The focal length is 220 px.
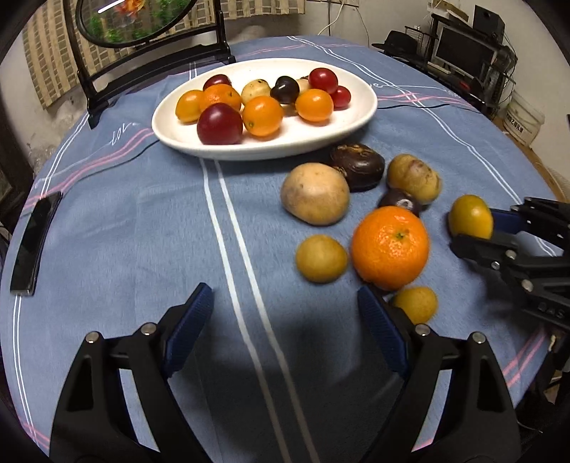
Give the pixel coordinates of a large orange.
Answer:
[390,248]

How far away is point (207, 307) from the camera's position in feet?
0.346

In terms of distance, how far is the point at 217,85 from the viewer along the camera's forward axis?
187 mm

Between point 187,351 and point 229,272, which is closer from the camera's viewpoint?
point 187,351

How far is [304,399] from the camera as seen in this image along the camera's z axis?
87 mm

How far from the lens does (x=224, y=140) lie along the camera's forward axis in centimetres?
17.0

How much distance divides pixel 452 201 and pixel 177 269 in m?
0.228

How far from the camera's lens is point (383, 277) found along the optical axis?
0.324 ft

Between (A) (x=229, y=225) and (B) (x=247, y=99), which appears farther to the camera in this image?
(B) (x=247, y=99)

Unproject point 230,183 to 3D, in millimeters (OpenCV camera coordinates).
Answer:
(-43, -34, 168)

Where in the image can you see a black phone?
[36,239]

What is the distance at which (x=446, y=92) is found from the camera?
11.65 inches

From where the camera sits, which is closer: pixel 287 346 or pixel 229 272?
pixel 287 346

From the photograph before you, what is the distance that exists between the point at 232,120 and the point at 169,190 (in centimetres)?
8.1

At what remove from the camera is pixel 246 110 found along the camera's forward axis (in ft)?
0.560

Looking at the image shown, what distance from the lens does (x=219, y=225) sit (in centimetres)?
14.7

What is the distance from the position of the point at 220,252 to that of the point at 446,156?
246 mm

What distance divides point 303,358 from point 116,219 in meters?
0.186

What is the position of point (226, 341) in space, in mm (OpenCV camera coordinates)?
(-32, 64, 106)
